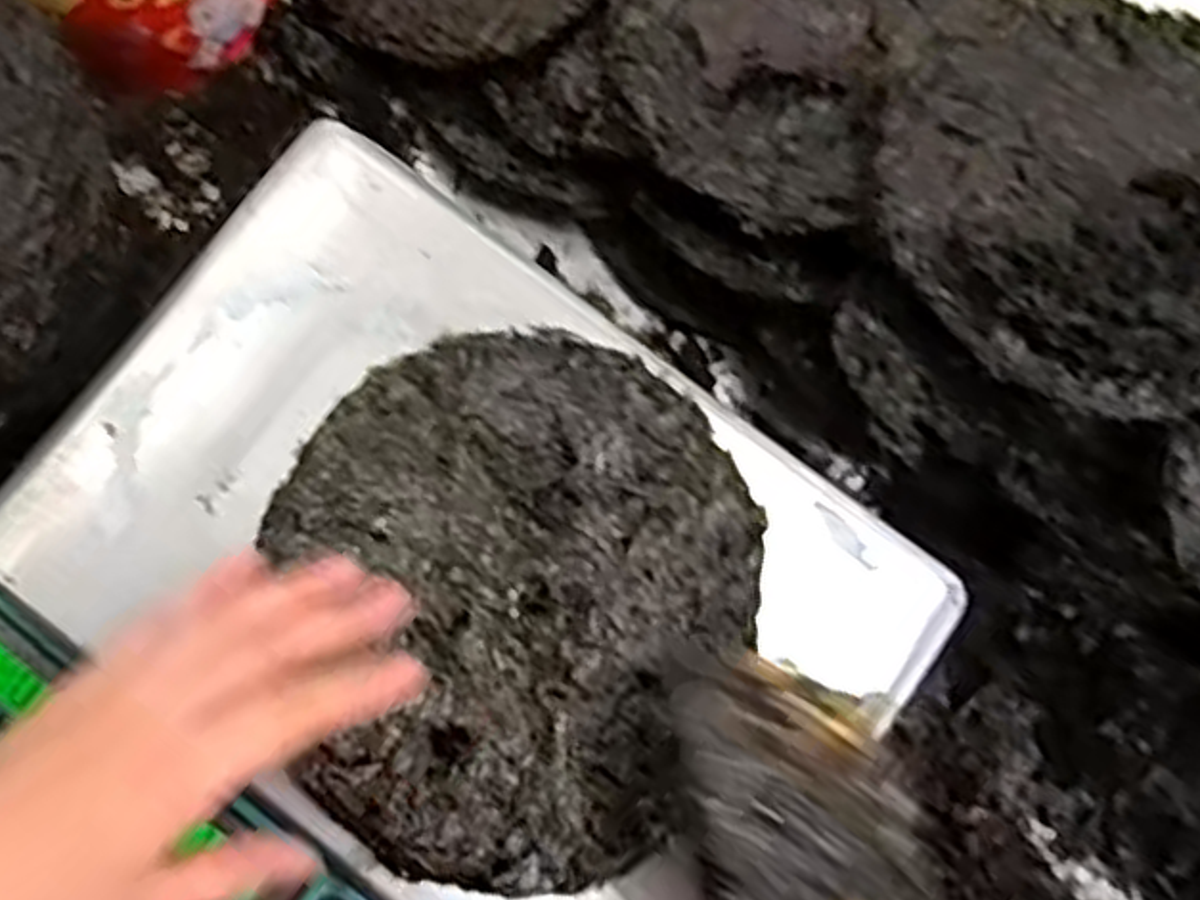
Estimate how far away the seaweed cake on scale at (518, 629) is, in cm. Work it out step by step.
Edge pixels: (511, 329), (511, 897)
True size: about 21.2 cm
Apparent size = 897 - 329 = 568 px
Focal length: about 1220 px
Depth = focal length * true size / apparent size = 1220 * 21.2 / 568 = 45.5 cm
